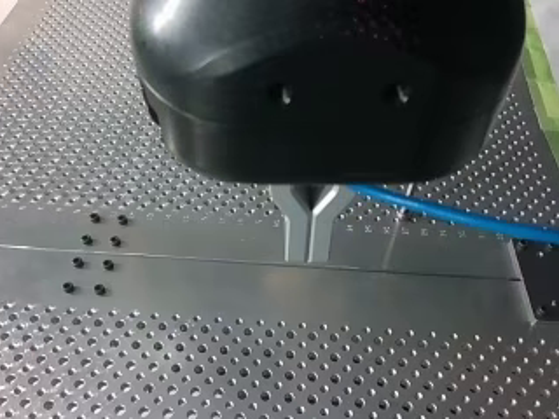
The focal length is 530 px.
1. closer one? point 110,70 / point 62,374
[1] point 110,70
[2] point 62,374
[2] point 62,374
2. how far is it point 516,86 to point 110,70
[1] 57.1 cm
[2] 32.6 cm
[1] 57.1 cm
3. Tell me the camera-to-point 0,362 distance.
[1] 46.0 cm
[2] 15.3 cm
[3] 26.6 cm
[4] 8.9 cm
[1] 46.0 cm
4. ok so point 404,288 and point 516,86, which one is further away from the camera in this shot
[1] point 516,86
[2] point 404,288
[1] point 516,86
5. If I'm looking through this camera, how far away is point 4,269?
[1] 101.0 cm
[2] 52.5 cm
[2] 52.5 cm
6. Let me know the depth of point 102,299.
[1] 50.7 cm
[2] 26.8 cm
[1] 50.7 cm
